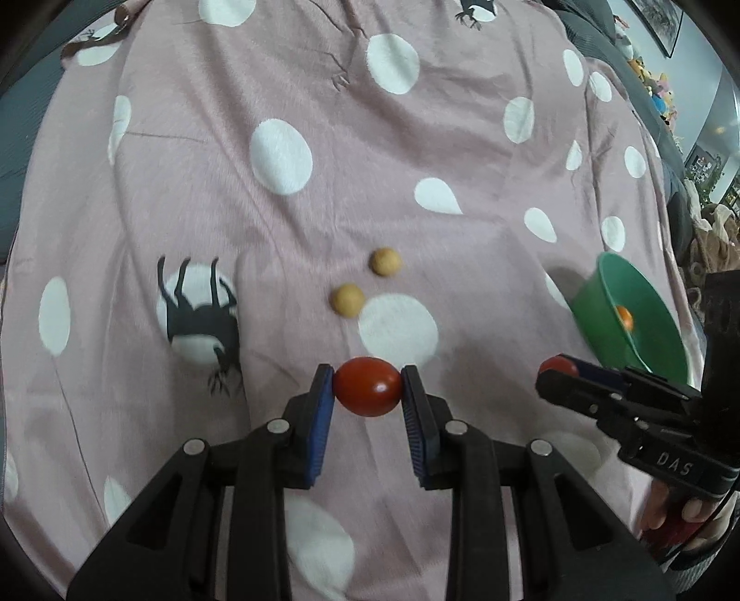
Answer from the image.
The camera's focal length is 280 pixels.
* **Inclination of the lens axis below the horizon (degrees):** 51
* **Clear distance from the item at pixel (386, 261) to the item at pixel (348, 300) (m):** 0.036
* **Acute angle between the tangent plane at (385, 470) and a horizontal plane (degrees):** 0
